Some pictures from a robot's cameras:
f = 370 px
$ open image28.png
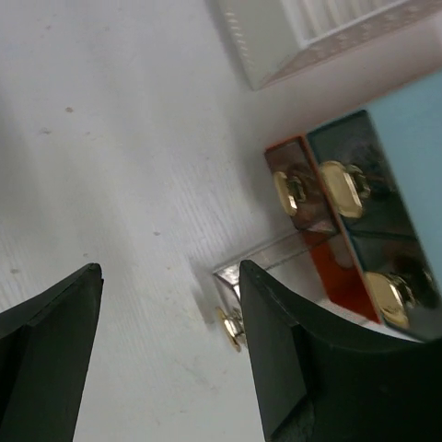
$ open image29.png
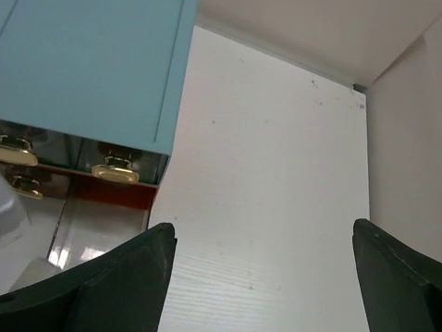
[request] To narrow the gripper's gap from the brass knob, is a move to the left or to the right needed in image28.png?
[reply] right
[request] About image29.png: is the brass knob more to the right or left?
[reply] left
